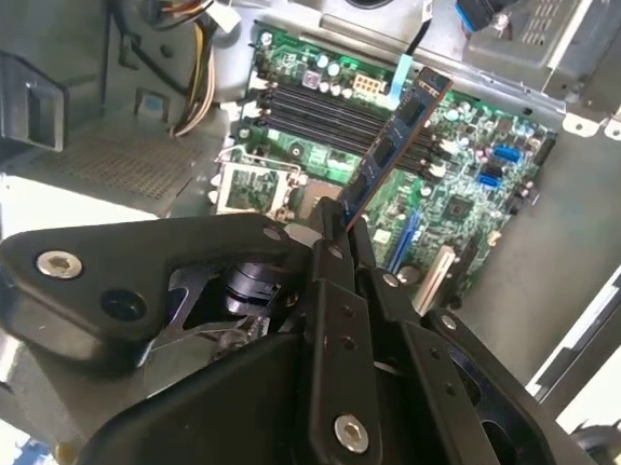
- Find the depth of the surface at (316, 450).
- 58 mm
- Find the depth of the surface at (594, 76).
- 322 mm
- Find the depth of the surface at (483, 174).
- 342 mm
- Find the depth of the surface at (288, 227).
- 131 mm
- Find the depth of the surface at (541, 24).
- 212 mm
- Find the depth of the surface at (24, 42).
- 210 mm
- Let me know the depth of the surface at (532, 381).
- 255 mm
